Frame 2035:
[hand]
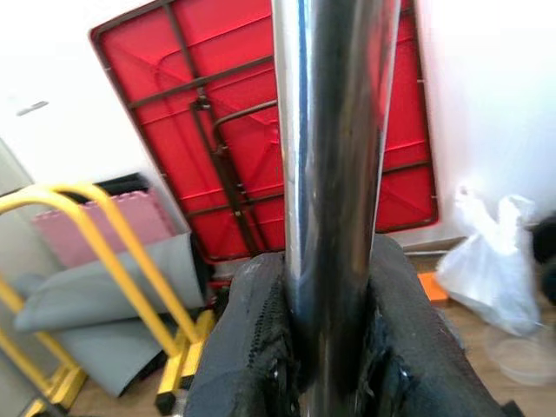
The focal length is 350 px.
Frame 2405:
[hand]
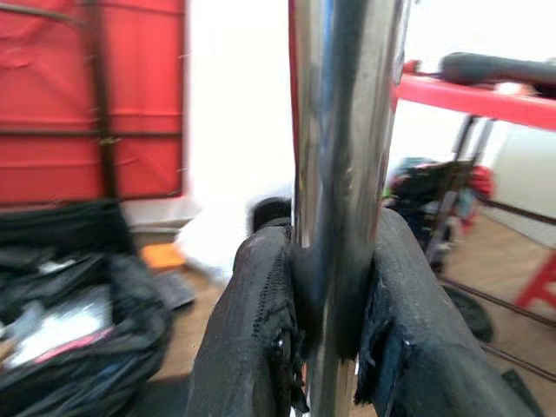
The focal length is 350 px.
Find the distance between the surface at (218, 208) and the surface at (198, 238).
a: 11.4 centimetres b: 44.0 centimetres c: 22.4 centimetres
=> a
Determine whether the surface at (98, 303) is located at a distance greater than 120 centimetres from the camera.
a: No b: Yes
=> a
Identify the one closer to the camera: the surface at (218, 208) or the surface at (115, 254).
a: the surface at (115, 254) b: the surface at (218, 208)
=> a
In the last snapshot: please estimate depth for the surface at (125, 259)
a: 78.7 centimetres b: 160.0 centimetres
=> a
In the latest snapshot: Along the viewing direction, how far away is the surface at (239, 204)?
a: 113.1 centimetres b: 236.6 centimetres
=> a
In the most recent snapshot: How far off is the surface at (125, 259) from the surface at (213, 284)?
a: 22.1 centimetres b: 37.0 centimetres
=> b
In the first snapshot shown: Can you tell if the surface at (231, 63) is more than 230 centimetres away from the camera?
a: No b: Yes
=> a
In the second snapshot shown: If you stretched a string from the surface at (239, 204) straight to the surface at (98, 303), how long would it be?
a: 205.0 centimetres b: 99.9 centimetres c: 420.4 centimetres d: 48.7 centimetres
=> d
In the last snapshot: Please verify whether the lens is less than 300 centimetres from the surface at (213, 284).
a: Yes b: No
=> a
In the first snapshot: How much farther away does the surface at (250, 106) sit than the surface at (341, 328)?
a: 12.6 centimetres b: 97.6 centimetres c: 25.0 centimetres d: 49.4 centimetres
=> b
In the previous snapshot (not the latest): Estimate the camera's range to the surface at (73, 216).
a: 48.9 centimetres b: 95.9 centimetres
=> b
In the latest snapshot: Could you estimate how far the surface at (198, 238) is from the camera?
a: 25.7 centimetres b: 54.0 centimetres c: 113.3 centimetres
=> c
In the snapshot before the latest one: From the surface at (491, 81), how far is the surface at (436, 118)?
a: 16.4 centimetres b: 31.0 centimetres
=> a
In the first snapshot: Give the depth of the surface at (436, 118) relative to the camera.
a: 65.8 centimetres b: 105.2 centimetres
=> b
